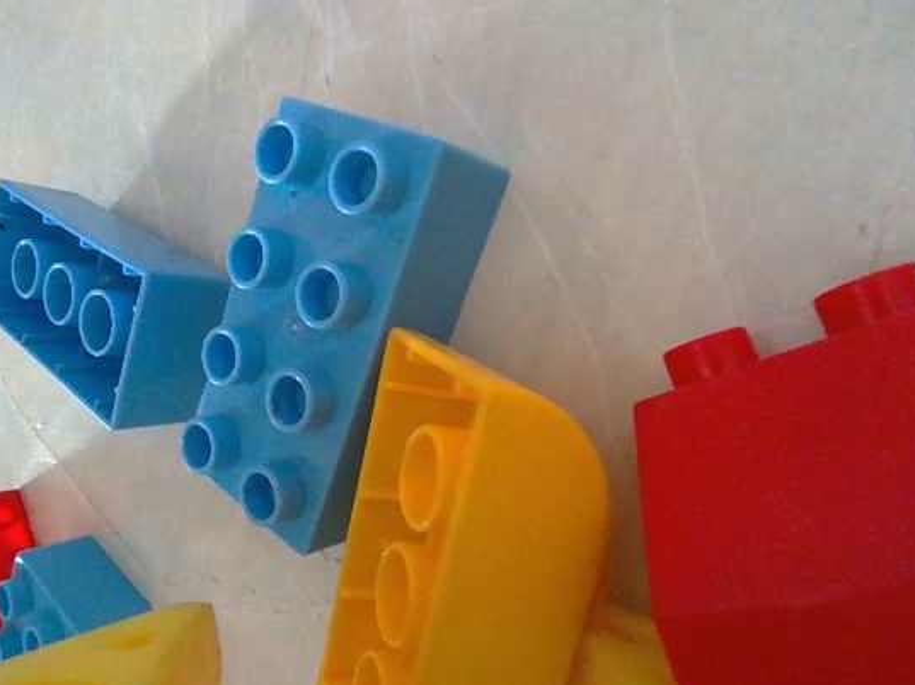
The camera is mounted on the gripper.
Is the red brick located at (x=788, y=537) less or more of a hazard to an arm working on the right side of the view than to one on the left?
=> more
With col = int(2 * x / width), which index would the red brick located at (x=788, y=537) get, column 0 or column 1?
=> column 1
